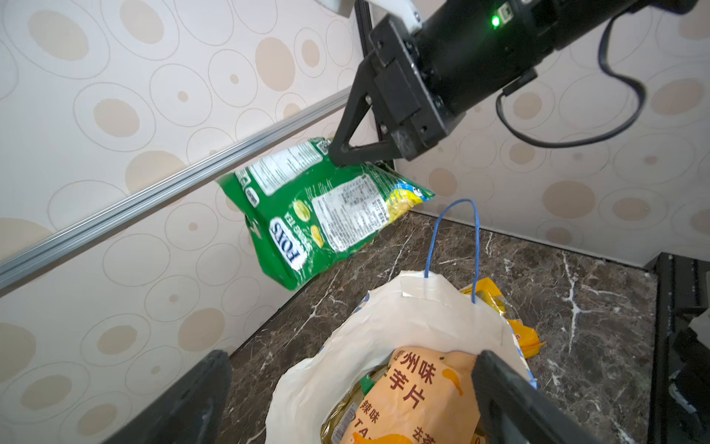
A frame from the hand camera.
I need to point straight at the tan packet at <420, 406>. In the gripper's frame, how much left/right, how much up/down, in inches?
4.0 inches to the right / 11.5 inches down
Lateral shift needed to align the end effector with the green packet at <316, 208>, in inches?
1.1 inches to the left
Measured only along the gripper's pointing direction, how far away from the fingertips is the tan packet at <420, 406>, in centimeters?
14.6 centimeters
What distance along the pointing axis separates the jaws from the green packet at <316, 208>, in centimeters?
13.2 centimeters
